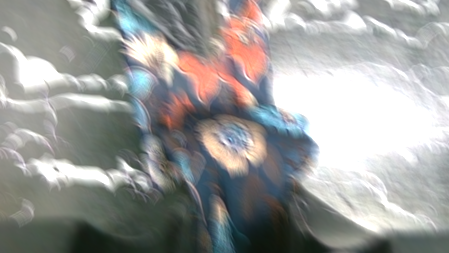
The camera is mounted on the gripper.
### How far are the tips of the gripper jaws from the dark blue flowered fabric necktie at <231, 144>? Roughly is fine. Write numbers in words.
Four centimetres.

